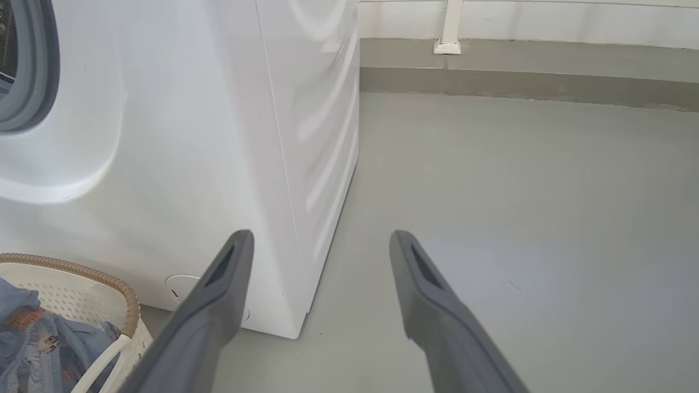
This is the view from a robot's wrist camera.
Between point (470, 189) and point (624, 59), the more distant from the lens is point (624, 59).
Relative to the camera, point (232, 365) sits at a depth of 41 cm.
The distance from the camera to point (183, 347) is 6 cm.
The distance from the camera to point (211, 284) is 8 cm.
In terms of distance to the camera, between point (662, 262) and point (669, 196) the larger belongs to point (669, 196).
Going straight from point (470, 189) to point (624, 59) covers 62 cm.
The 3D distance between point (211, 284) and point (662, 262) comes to 64 cm.
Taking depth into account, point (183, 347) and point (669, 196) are 79 cm apart.
